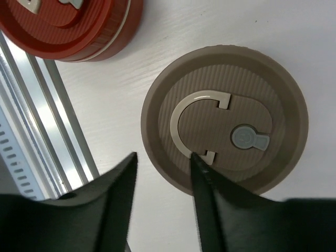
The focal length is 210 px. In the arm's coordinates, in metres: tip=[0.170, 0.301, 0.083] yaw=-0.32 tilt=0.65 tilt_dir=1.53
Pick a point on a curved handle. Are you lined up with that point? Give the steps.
Curved handle: pixel (174, 121)
Going straight down, the gripper lands at: (167, 148)
Gap right in the picture ≈ 0.007 m
Gap up in the picture ≈ 0.023 m
Picture right, in the arm's axes = (cos(yaw), sin(yaw)) = (cos(-0.32), sin(-0.32)) = (0.949, -0.315)
Picture up, in the arm's axes = (-sin(yaw), cos(yaw)) = (0.315, 0.949)
Move = gap right × picture right + gap up × picture up = 0.007 × (0.949, -0.315) + 0.023 × (0.315, 0.949) = (0.014, 0.020) m
Goal = tip + move = (0.170, 0.301) + (0.014, 0.020) = (0.184, 0.321) m
Distance to move = √(0.014² + 0.020²) = 0.024 m
Lined up (within 0.02 m)? 0.024 ≥ 0.02, so no
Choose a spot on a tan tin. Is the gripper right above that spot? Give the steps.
Tan tin: pixel (273, 79)
Going straight down, the gripper lands at: (167, 148)
Gap right in the picture ≈ 0.070 m
Gap up in the picture ≈ 0.055 m
Picture right, in the arm's axes = (cos(yaw), sin(yaw)) = (cos(-0.32), sin(-0.32)) = (0.949, -0.315)
Picture up, in the arm's axes = (-sin(yaw), cos(yaw)) = (0.315, 0.949)
Move = gap right × picture right + gap up × picture up = 0.070 × (0.949, -0.315) + 0.055 × (0.315, 0.949) = (0.084, 0.030) m
Goal = tip + move = (0.170, 0.301) + (0.084, 0.030) = (0.254, 0.331) m
Distance to move = √(0.084² + 0.030²) = 0.089 m
Lined up (within 0.02 m)? 0.089 ≥ 0.02, so no
